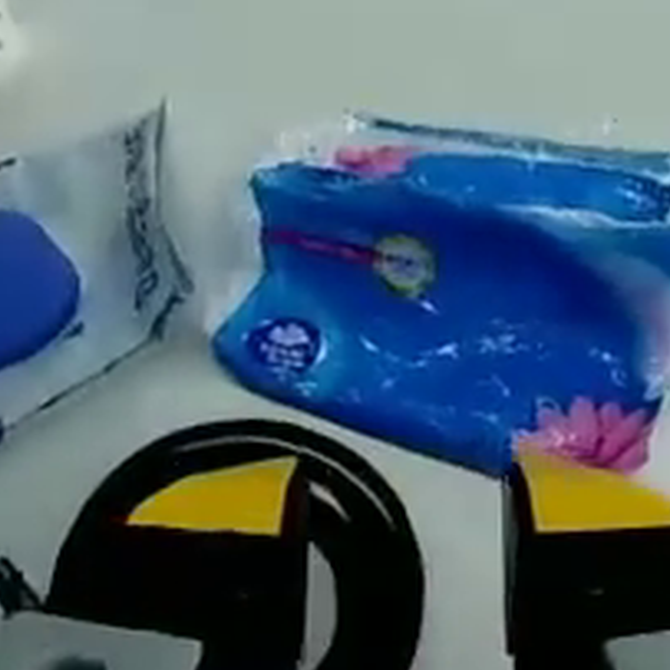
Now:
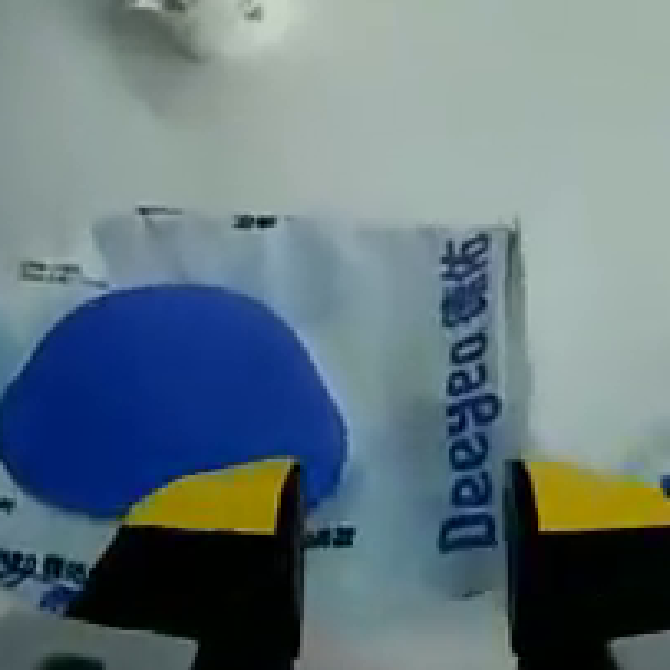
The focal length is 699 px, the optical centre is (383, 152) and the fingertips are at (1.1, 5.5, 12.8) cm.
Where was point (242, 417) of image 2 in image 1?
[11, 287]
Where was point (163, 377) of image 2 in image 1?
out of view
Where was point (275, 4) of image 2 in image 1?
[8, 34]
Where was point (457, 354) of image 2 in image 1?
[132, 192]
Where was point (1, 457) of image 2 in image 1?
out of view
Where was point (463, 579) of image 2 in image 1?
[152, 322]
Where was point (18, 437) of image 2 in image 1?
out of view
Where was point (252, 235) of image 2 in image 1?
[2, 174]
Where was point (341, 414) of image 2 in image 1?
[70, 258]
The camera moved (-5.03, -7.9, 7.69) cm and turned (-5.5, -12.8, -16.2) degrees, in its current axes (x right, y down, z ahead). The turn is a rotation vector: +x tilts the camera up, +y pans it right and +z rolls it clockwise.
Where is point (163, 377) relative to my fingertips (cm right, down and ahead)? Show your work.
Match in image 1: out of view, so can't triangulate
Depth: about 18.4 cm
Right of the camera: about -6.3 cm
Down from the camera: about 6.4 cm
Offset = (right, down, depth) - fingertips = (-6.3, 6.4, 18.4) - (1.1, 5.5, 12.8) = (-7.4, 0.9, 5.6) cm
Between the fingers? no
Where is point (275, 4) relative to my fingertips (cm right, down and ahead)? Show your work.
Match in image 1: (8, 34)
Lens distortion: too large to triangulate
Depth: about 28.2 cm
Right of the camera: about -4.5 cm
Down from the camera: about -6.1 cm
Offset = (right, down, depth) - fingertips = (-4.5, -6.1, 28.2) - (1.1, 5.5, 12.8) = (-5.6, -11.6, 15.4) cm
Between the fingers? no
